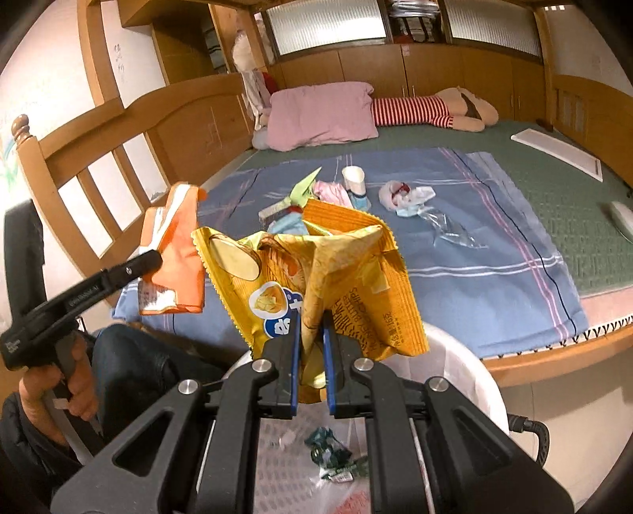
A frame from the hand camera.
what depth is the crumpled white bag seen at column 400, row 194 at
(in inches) Roughly 17.8 inches.
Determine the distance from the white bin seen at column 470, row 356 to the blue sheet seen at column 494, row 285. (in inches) Roughly 7.6 inches.
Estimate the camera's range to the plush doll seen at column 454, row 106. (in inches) Roughly 34.2 inches.
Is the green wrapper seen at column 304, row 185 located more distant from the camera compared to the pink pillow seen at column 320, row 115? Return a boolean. False
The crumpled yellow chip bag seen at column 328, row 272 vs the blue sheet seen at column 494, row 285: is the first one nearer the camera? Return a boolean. True
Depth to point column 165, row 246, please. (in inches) Roughly 8.2 inches.
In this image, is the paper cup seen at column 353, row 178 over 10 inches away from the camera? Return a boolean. True
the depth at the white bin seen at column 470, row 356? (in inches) Roughly 6.5 inches.
